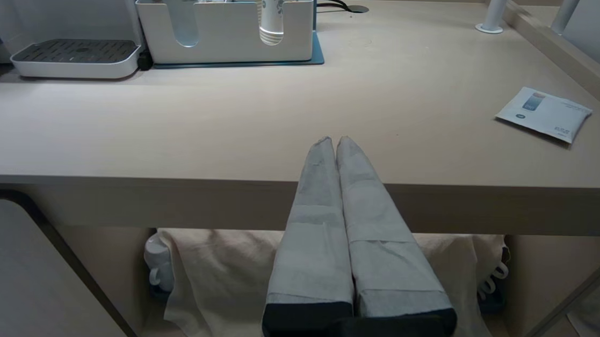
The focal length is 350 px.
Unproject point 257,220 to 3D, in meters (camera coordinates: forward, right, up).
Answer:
(0.449, -0.055, -0.066)

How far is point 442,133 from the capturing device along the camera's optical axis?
1.535ft

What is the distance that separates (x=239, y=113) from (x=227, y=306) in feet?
1.52

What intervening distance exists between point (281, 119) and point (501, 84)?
375 mm

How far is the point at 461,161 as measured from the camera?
42.5cm

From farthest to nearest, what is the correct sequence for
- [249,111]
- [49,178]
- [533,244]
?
[533,244] → [249,111] → [49,178]

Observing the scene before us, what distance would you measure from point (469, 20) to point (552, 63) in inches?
9.02

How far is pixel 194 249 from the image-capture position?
71.2 centimetres

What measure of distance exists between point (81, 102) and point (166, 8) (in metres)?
0.19

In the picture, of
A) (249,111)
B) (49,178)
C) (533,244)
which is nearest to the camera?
(49,178)

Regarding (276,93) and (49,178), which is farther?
(276,93)

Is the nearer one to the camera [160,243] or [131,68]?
[131,68]

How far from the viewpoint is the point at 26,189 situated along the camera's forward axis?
43.2cm

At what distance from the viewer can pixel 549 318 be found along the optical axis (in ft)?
2.12

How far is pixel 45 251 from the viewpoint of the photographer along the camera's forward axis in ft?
1.66

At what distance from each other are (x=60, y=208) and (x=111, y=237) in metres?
0.18

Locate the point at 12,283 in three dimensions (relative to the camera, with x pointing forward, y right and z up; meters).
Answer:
(0.563, -0.461, -0.185)

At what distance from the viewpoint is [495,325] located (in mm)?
759

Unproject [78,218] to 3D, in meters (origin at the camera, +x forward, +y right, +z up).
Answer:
(0.473, -0.299, -0.068)

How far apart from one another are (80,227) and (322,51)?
0.50 m

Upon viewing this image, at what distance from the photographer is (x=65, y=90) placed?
0.54 metres

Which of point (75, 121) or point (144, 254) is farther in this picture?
point (144, 254)

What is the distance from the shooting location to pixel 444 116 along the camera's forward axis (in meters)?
0.50
